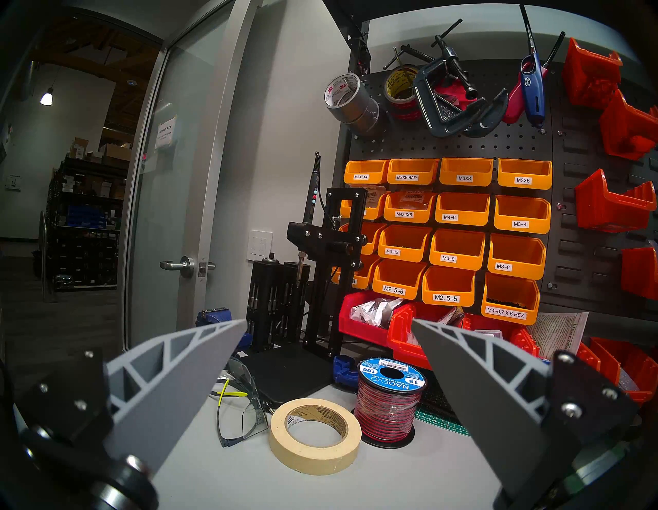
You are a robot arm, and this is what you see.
Measured from the camera, the point at (156,308) is 1.21 m away.
Measured from the camera, the point at (146,166) is 1.34 m away.
Measured from the camera, the point at (238,419) is 0.31 m away.
Measured from the camera, the point at (134,339) is 1.41 m away.
Measured from the camera, the point at (399,445) is 0.30 m away.
